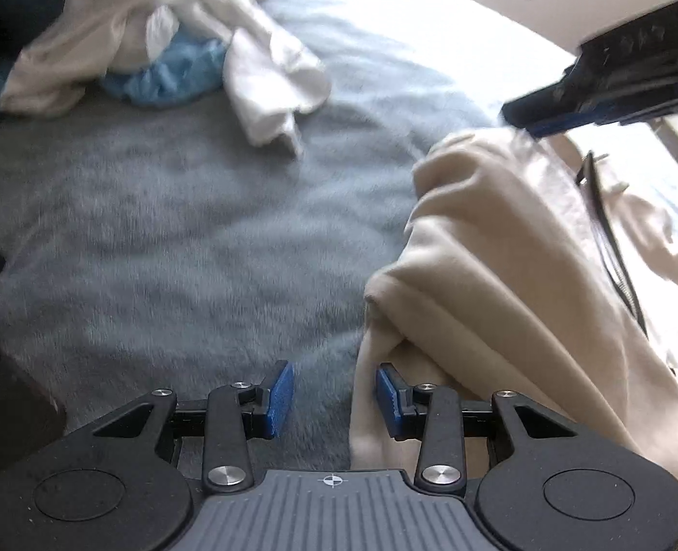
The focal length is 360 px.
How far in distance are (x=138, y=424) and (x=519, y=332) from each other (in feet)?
0.461

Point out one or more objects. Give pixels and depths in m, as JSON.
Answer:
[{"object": "bed", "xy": [197, 236], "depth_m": 0.209}, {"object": "cream zip-up jacket", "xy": [517, 276], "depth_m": 0.154}, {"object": "light blue garment", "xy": [167, 73], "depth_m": 0.274}]

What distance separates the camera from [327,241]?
23.0cm

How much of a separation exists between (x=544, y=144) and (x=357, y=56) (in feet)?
0.835

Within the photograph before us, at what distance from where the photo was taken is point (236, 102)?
10.54 inches

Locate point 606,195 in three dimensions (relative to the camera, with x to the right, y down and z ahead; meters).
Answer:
(0.317, -0.098, 0.339)

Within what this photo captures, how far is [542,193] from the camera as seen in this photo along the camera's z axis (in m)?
0.308

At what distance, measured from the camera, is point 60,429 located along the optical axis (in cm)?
12.7

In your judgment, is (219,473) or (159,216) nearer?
(219,473)

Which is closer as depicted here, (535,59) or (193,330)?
(193,330)

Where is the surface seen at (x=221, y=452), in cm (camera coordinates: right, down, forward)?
(-2.5, 3.7, 6.8)

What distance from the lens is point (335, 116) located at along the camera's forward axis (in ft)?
1.033

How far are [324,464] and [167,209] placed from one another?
179 millimetres

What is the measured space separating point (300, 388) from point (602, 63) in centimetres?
19.8

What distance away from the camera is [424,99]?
0.376 metres

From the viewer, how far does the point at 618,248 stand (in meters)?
0.299

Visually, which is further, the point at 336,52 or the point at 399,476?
the point at 336,52

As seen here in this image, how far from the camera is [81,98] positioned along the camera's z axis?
26.4 cm
